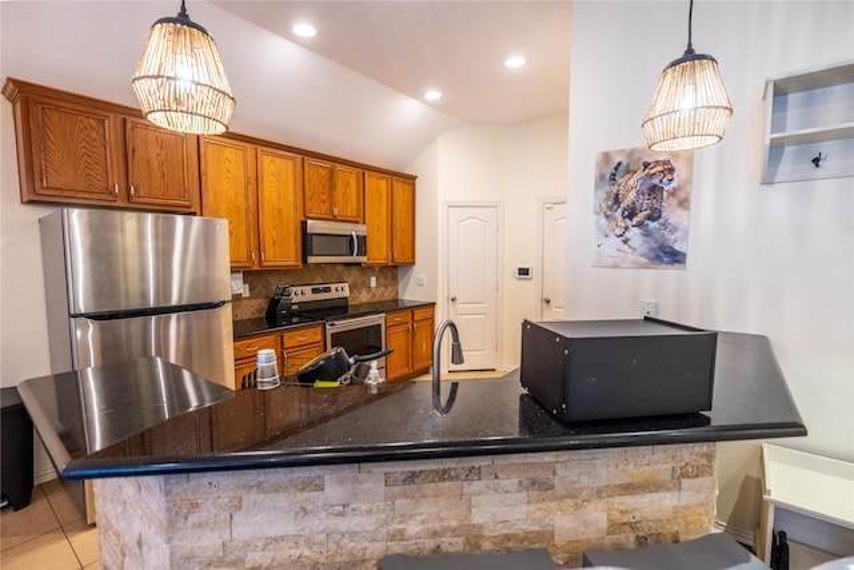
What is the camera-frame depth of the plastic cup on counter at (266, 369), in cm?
137.6
